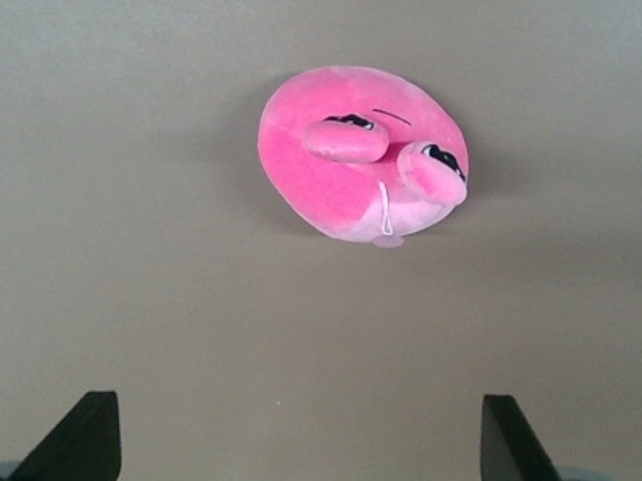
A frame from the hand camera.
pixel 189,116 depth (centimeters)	60
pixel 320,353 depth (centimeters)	67
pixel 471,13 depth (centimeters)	57
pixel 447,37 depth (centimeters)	58
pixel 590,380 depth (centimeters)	67
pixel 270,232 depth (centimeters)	63
